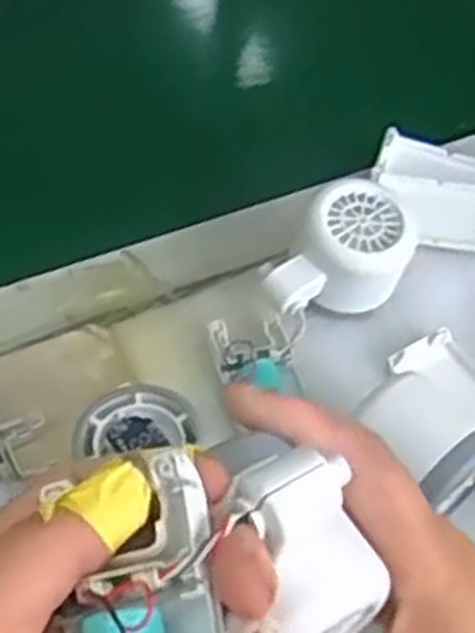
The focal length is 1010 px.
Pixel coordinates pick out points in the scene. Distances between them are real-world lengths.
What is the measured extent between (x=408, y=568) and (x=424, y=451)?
15.4 centimetres

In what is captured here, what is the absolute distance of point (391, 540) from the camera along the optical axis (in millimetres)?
284

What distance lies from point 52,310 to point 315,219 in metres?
0.147

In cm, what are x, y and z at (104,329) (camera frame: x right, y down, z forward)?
(-7.0, 0.7, 52.9)

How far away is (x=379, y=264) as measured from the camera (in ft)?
1.655

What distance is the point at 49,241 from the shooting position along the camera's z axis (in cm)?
76.4

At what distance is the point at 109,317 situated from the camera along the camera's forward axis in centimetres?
53.3

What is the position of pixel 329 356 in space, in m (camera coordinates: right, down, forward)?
(0.047, 0.021, 0.524)

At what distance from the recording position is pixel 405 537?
0.284 m

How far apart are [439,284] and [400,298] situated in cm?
2.3

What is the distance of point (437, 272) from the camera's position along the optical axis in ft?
1.839

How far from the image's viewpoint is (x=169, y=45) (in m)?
0.715

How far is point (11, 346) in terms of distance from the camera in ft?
1.717

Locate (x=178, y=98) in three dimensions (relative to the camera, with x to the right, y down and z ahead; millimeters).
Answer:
(-43, -157, 723)

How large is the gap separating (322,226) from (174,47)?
264 mm

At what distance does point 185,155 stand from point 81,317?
0.772ft

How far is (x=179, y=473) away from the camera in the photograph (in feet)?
0.760

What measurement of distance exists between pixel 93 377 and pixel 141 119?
0.277m
